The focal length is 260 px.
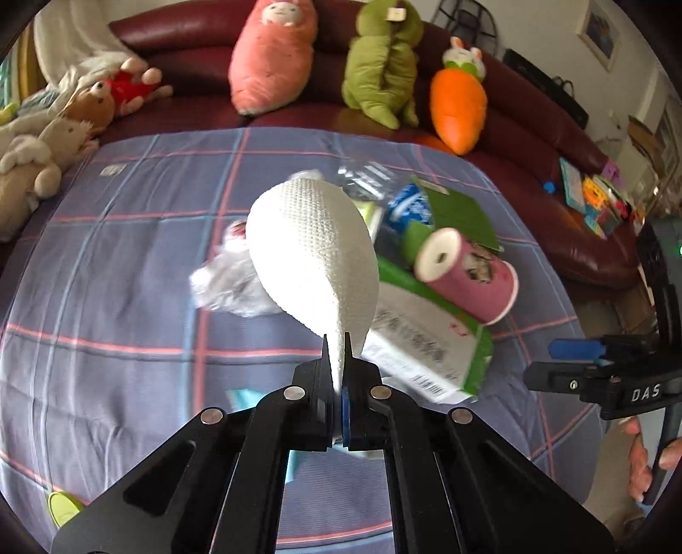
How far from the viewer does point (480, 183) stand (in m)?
0.48

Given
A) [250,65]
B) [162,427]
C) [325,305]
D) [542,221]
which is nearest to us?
[325,305]

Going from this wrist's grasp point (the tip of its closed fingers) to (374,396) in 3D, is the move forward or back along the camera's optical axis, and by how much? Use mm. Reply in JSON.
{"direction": "back", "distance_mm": 55}

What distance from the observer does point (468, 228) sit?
24.6 cm

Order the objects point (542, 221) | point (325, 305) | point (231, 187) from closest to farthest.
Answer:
point (325, 305)
point (231, 187)
point (542, 221)

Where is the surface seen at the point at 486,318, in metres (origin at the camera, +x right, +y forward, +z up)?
(0.143, 0.214, -0.038)

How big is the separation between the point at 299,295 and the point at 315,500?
150 mm

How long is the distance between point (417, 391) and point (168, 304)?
228 mm

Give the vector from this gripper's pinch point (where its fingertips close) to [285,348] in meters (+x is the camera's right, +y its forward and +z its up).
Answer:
(-0.038, 0.070, -0.022)

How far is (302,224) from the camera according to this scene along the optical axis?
0.12 m

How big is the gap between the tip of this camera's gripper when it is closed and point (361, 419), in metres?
0.06

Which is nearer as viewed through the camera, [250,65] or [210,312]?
[210,312]

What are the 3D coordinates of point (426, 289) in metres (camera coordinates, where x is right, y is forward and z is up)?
(0.080, 0.217, -0.010)

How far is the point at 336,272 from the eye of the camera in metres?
0.11

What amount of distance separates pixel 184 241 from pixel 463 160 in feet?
1.95

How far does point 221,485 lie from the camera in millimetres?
47

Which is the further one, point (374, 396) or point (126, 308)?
point (126, 308)

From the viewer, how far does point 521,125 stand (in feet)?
2.76

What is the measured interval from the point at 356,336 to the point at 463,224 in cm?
20.1

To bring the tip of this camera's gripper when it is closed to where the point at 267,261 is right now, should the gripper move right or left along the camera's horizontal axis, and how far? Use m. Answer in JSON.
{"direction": "left", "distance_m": 0.032}

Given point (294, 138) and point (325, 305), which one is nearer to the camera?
point (325, 305)

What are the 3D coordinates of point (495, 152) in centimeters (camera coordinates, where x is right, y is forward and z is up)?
(70.8, 88.7, 54.2)

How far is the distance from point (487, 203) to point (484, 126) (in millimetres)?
702

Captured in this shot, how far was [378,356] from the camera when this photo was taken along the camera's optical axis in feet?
0.63

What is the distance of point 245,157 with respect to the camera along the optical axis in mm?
350

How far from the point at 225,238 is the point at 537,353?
1.226ft

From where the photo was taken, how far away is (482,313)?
0.690ft
